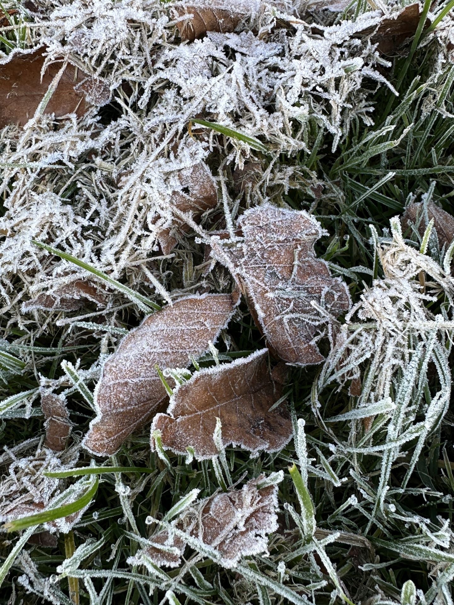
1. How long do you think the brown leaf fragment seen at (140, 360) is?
0.060 m.
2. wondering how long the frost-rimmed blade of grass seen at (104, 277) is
0.045 m.
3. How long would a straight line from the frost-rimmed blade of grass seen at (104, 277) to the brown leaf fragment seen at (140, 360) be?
0.029 m.
